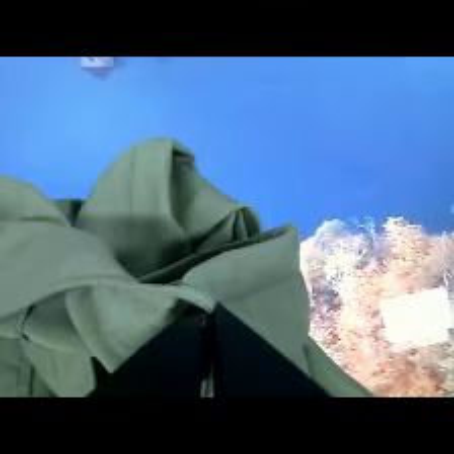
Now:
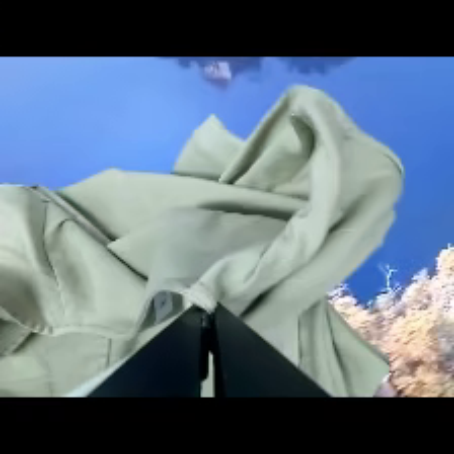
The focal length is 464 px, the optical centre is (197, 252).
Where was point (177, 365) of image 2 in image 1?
on the gripper
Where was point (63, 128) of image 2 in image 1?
out of view
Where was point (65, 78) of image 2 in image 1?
out of view
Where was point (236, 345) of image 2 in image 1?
on the gripper
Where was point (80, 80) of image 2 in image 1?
out of view
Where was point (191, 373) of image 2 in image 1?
on the gripper
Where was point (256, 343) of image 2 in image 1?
on the gripper
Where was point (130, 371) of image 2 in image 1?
on the gripper
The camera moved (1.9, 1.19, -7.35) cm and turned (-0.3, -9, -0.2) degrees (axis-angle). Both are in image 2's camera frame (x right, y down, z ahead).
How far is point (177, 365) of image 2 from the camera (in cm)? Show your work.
Same point in image 1: it moves with the camera, so can't triangulate
Estimated depth: about 13.5 cm
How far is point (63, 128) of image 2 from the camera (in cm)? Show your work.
Same point in image 1: out of view, so can't triangulate
Estimated depth: about 45.3 cm
